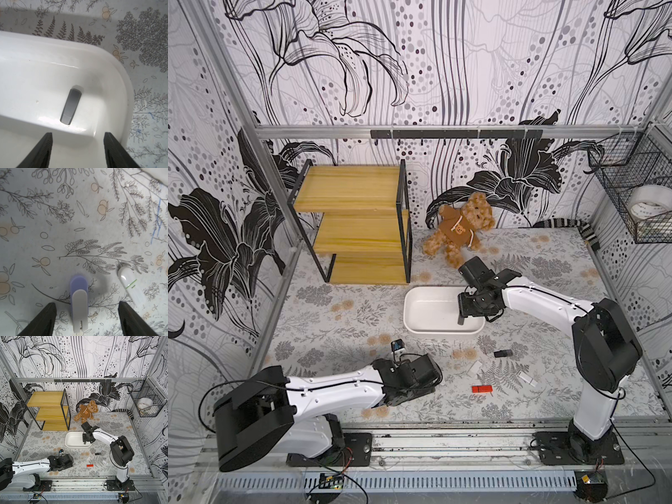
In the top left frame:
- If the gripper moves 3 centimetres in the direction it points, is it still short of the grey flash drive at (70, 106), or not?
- yes
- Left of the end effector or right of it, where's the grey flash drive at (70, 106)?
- left
